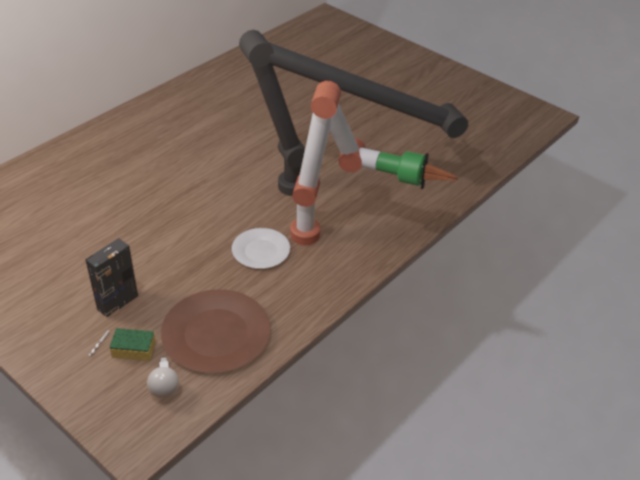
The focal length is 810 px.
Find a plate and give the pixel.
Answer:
(260, 248)

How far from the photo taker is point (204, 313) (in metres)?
1.90

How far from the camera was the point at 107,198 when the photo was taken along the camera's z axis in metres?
2.20

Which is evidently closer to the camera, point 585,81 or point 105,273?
point 105,273

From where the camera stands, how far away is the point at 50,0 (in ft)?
7.08

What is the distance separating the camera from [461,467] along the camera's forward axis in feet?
7.71

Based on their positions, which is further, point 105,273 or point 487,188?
point 487,188

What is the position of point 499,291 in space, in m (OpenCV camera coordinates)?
(0.636, 0.182, 2.868)

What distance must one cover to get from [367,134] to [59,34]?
3.029 ft

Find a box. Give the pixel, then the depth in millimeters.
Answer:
(112,277), 1832 millimeters

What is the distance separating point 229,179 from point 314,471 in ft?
2.85

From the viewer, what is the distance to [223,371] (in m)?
1.77

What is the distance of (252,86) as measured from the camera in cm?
262.7

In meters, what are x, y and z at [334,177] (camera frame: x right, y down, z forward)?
(0.041, -0.177, 2.297)

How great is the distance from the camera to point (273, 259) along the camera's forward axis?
2.04 meters

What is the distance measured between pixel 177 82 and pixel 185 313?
101.6cm

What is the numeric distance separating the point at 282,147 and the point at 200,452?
923 millimetres

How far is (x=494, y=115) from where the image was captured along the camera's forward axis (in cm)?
254.9

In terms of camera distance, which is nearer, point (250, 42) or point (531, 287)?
point (250, 42)
